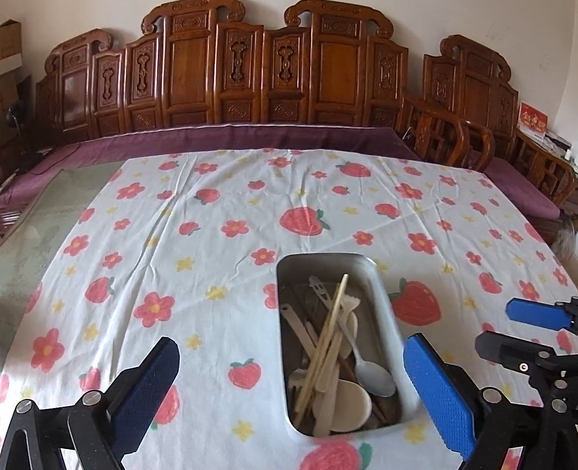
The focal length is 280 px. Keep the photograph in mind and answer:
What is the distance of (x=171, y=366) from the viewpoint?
0.100 metres

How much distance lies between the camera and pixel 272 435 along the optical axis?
21.8 cm

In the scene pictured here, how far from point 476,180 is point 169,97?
133.7cm

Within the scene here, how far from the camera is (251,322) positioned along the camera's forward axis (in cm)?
32.1

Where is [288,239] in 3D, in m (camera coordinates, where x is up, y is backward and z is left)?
(-0.007, -0.438, 0.001)

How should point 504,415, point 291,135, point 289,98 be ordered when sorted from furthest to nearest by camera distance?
point 289,98
point 291,135
point 504,415

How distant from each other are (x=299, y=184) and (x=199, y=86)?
0.960 meters

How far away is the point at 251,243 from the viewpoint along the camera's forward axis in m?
0.427

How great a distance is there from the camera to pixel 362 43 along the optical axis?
3.549 feet

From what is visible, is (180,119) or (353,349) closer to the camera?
(353,349)

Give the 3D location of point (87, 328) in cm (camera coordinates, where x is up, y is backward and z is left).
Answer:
(-11.7, -28.7, 26.9)

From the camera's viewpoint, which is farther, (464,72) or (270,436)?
(464,72)

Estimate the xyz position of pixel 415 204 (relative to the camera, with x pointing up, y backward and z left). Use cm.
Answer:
(6.8, -54.5, -26.6)

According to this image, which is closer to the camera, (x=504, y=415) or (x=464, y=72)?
(x=504, y=415)

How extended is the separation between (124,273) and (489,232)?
702mm

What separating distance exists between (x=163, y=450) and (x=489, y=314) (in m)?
0.463

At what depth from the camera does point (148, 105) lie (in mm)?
1170

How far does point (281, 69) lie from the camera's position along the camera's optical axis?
3.763 ft

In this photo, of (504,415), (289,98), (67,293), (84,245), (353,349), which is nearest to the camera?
(504,415)

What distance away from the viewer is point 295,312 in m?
0.312

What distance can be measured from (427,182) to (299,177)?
0.329m

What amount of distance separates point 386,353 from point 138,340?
293 millimetres

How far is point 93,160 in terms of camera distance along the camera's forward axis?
961 mm
